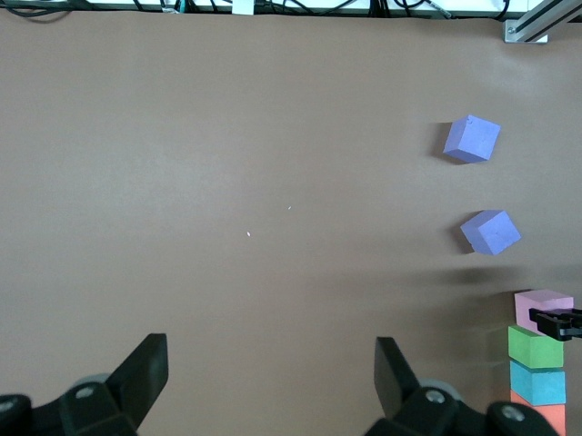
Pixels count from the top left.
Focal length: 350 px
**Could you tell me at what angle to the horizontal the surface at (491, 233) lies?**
around 1 deg

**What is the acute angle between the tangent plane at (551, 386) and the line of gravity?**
around 89 deg

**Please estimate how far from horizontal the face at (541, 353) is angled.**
around 1 deg

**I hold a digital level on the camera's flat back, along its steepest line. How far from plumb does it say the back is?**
around 88 deg

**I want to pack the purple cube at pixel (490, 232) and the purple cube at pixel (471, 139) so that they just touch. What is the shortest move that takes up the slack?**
around 8.7cm

